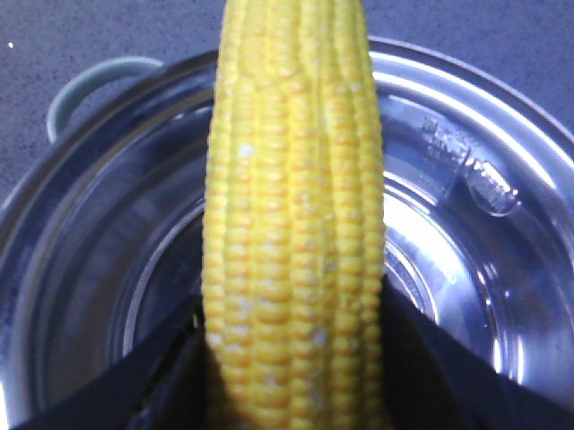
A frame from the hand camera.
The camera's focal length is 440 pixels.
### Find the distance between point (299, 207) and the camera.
95mm or so.

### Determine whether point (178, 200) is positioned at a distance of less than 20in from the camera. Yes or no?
yes

